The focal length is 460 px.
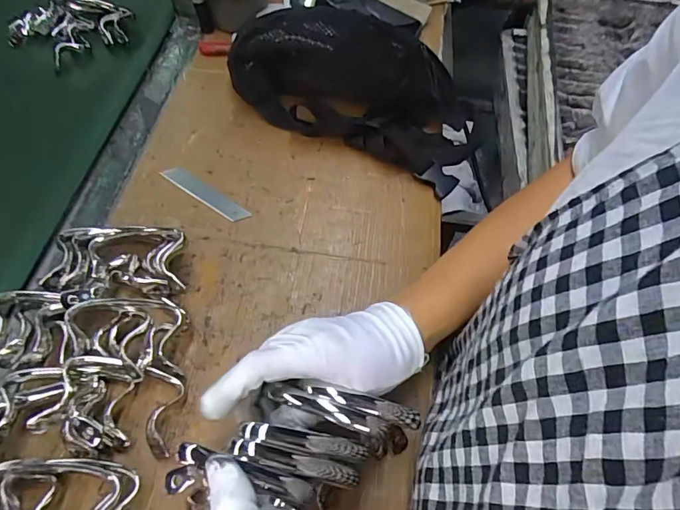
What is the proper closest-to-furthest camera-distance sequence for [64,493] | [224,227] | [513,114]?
1. [64,493]
2. [224,227]
3. [513,114]

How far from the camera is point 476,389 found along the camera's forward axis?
0.25 metres

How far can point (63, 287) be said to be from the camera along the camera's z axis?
1.229ft

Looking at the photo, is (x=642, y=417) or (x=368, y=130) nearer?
(x=642, y=417)

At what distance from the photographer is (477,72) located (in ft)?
5.84

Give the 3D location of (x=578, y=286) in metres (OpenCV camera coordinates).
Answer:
(0.101, 0.013, 0.194)

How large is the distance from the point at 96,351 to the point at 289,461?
0.587 feet

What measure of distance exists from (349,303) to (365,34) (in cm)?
30.0

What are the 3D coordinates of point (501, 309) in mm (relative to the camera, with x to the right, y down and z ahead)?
(85, 29, 243)

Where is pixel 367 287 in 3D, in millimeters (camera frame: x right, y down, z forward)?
(25, 29, 413)

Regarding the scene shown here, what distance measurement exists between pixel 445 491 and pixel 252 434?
0.11 meters

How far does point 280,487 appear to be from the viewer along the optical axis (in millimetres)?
263

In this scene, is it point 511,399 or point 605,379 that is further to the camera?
point 511,399

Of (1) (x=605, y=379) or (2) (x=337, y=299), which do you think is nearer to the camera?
(1) (x=605, y=379)

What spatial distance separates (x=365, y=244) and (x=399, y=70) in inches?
7.81

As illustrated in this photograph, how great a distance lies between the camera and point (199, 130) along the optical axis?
50.9 centimetres

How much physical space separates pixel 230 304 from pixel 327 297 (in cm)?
8.4

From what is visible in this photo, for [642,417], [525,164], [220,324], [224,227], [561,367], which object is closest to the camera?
[642,417]

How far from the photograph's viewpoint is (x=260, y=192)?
0.46 m

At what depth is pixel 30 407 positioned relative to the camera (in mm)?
330

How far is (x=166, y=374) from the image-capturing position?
0.35 m

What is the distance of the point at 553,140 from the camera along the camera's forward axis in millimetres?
635

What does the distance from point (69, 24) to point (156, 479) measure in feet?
1.79
